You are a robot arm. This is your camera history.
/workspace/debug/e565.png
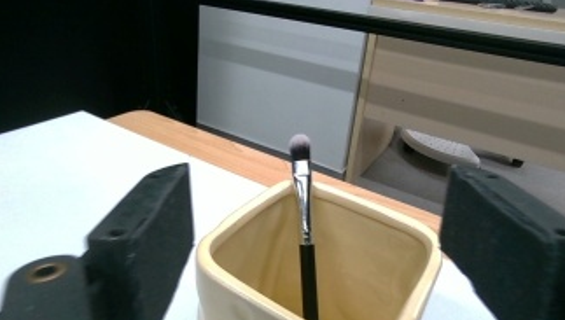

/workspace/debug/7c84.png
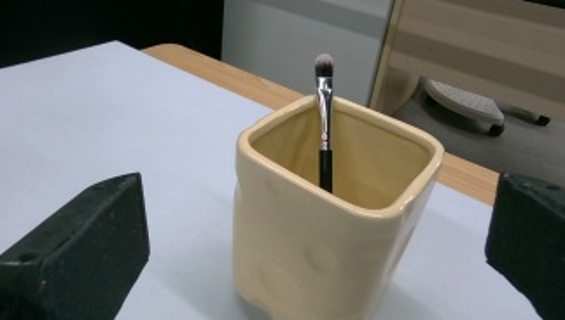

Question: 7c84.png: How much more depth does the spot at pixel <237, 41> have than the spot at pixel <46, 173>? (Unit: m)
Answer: 1.48m

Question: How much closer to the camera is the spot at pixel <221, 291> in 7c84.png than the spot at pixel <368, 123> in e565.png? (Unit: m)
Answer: 1.27m

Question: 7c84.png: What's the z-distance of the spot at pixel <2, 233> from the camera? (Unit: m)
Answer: 0.25m

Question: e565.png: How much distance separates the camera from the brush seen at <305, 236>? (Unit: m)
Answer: 0.17m

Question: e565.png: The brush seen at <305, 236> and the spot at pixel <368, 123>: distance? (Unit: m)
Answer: 1.38m

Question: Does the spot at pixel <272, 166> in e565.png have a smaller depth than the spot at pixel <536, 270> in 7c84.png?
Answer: no

